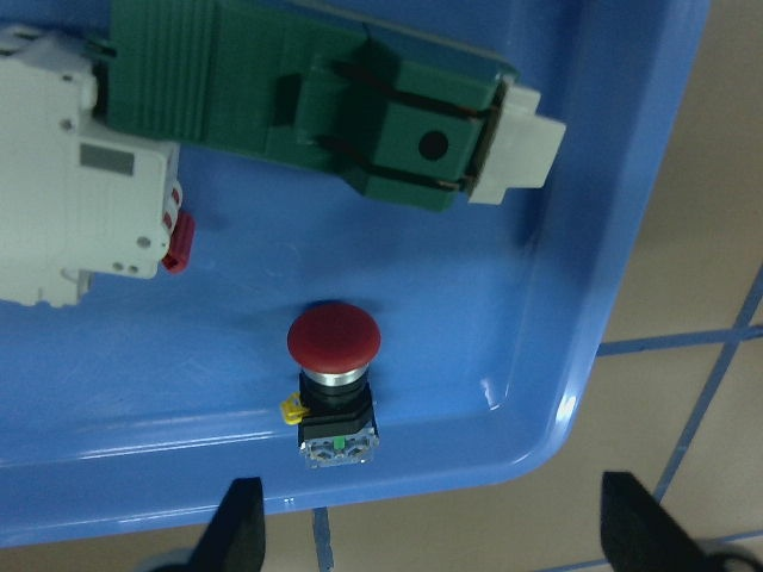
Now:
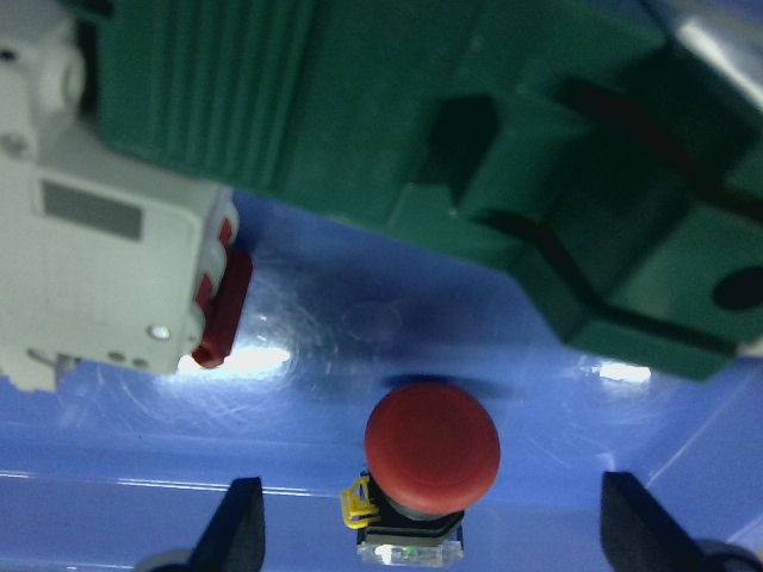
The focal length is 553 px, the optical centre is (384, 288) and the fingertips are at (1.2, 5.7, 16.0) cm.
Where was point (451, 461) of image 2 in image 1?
[346, 341]
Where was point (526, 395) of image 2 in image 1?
[397, 306]
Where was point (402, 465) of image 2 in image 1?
[313, 347]
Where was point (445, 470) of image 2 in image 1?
[343, 346]
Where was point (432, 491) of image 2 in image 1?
[336, 359]
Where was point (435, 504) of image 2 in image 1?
[341, 367]
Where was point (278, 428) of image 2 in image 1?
[229, 370]
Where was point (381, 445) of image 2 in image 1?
[298, 340]
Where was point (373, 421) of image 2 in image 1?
[291, 330]
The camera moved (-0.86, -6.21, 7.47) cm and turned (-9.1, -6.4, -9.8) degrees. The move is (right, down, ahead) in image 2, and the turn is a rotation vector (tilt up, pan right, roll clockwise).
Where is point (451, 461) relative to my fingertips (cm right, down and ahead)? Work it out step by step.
Match in image 1: (346, 341)
Lens distortion: small
Corrected for the turn = (346, 341) rotated by (9.1, 6.4, 9.8) degrees = (407, 251)
Parallax in y = 251 − 461 = -210 px
Pixels from centre = 251 − 288 = -37 px
Depth = (focal length × move down − pixels from centre × move ahead) / parallax = (553 × (-6.21) − (-37) × 7.47) / (-210) = (-3434.13 − (-276.39)) / (-210) = -3157.74 / (-210) = 15.0 cm
Right of the camera = (x − centre x) × depth / focal length = (451 − 384) × 15.0 / 553 = 1.8 cm
Down from the camera = (y − centre y) × depth / focal length = (461 − 288) × 15.0 / 553 = 4.7 cm
Offset = (right, down, depth) − fingertips = (1.8, 4.7, 15.0) − (1.2, 5.7, 16.0) = (0.6, -1.0, -1.0) cm
Between the fingers? maybe
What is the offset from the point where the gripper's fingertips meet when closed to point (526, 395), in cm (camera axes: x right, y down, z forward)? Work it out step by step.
Match in image 1: (397, 306)
Lens distortion: small
Corrected for the turn = (397, 306) rotated by (9.1, 6.4, 9.8) degrees = (464, 225)
Parallax in y = 225 − 395 = -170 px
Pixels from centre = 225 − 288 = -63 px
Depth = (focal length × move down − pixels from centre × move ahead) / parallax = (553 × (-6.21) − (-63) × 7.47) / (-170) = (-3434.13 − (-470.61)) / (-170) = -2963.52 / (-170) = 17.4 cm
Right of the camera = (x − centre x) × depth / focal length = (526 − 384) × 17.4 / 553 = 4.5 cm
Down from the camera = (y − centre y) × depth / focal length = (395 − 288) × 17.4 / 553 = 3.4 cm
Offset = (right, down, depth) − fingertips = (4.5, 3.4, 17.4) − (1.2, 5.7, 16.0) = (3.3, -2.3, 1.4) cm
Between the fingers? no
